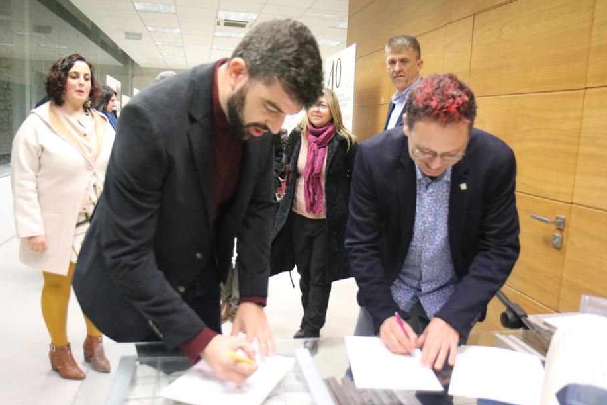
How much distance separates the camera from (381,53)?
15.5ft

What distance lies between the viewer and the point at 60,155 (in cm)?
226

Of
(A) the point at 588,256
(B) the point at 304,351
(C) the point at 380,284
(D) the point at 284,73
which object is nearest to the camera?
(D) the point at 284,73

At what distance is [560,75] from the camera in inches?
90.7

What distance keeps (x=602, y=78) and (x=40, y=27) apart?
7216 mm

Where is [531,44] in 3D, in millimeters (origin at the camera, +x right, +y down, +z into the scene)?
(1277, -885, 2511)

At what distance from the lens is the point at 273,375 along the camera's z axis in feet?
3.06

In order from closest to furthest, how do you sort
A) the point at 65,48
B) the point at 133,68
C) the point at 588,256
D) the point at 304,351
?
the point at 304,351
the point at 588,256
the point at 65,48
the point at 133,68

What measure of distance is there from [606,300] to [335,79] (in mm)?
4477

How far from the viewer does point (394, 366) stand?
39.9 inches

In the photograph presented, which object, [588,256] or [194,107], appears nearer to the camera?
[194,107]

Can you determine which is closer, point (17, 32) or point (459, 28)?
point (459, 28)

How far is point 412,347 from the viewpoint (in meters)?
1.08

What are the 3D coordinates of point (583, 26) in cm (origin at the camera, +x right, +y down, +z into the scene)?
(137, -86, 218)

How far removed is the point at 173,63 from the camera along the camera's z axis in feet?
52.0

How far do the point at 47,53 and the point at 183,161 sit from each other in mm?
7404

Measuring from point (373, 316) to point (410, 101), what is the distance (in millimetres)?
576

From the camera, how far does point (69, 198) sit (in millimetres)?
2313

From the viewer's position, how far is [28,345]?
2771mm

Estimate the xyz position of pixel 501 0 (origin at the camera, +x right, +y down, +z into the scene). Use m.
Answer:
(1.22, -1.25, 2.77)

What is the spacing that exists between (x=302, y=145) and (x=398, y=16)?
2.17m

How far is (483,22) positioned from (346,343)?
2.62 meters
